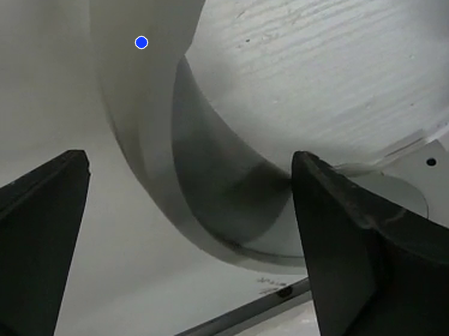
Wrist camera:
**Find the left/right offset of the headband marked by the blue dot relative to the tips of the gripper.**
0.8 cm left

